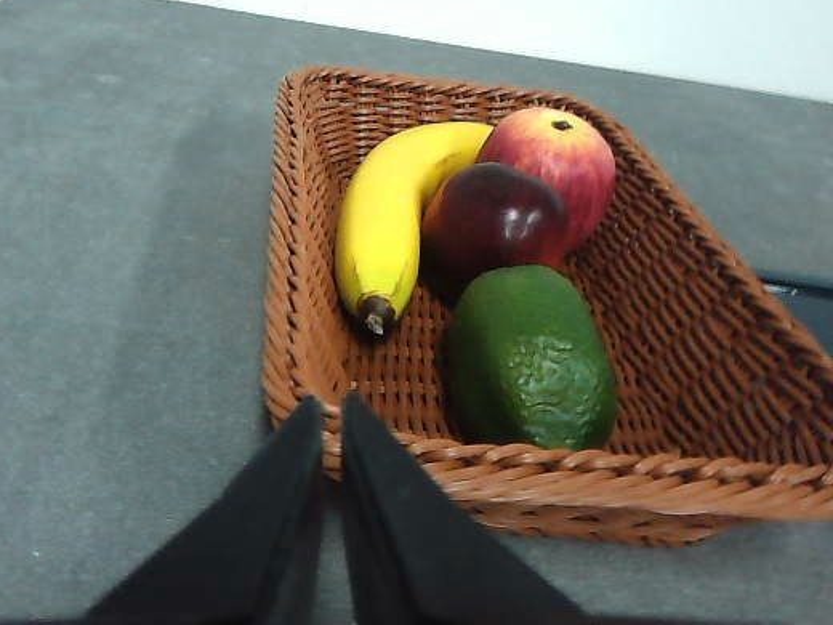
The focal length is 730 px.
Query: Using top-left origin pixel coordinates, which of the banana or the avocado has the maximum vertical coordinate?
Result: the avocado
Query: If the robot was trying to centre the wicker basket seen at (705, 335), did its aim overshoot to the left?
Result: yes
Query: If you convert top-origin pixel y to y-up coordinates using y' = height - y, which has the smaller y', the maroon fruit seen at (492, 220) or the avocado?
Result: the avocado
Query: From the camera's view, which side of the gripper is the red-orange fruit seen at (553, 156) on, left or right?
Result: right
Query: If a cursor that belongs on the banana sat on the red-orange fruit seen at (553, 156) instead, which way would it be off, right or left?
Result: right
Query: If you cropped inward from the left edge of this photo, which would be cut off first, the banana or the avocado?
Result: the banana
